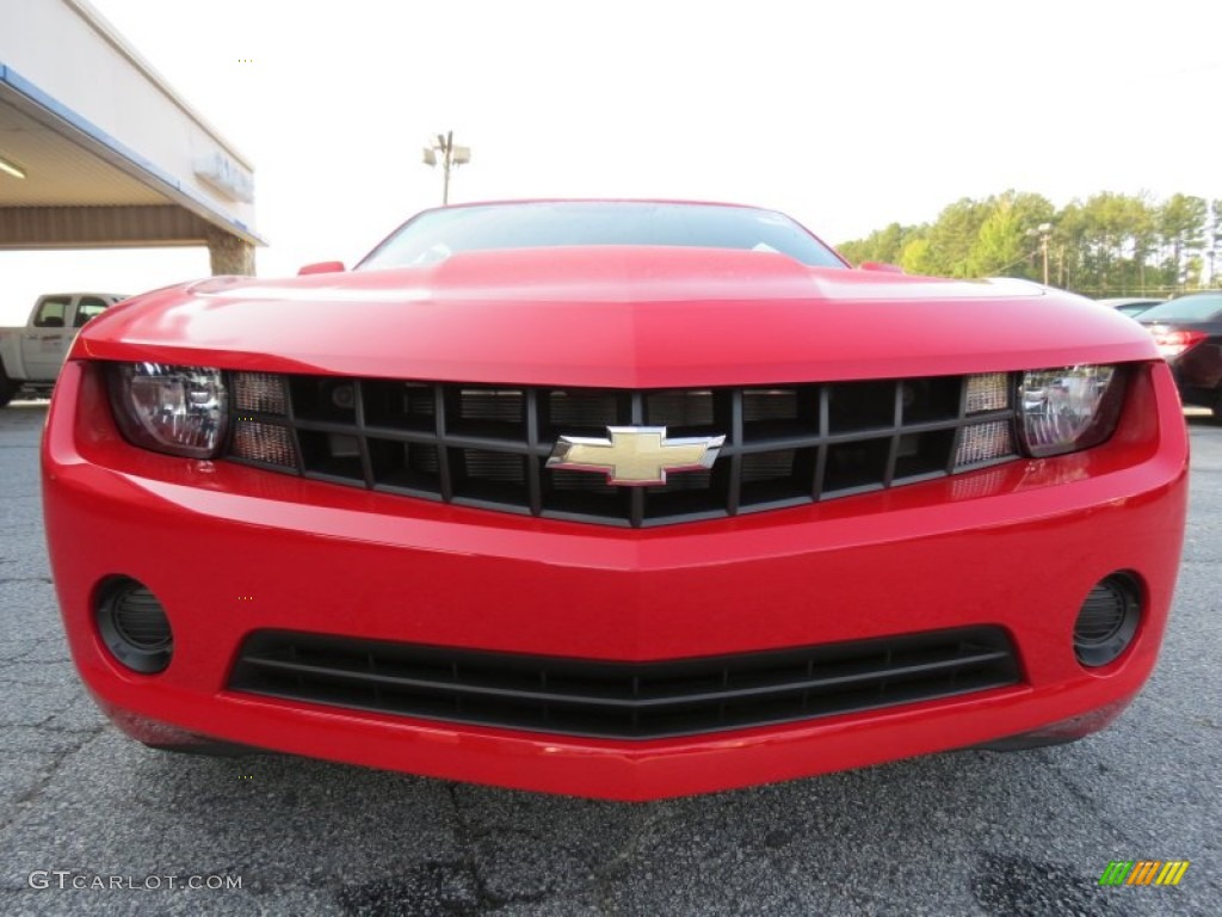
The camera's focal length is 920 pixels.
Question: please estimate depth for the front bumper at (608,602)
In meters, please. A rough figure will do.
Answer: 1.3

Question: Let me check the distance from the red car hood at (616,320) to the front bumper at (608,602). In meters, please. A rough figure will do.
Answer: 0.4

Question: How far does the camera sit from the red car hood at (616,320), in meters? A rough figure will do.
Answer: 1.4

Question: Distance of the headlight lens at (171,407) from the lens, in meters? A rough figure will do.
Answer: 1.5

Question: How much distance separates the camera from the black grille at (625,682), in meters? A rough figure will do.
Answer: 1.4

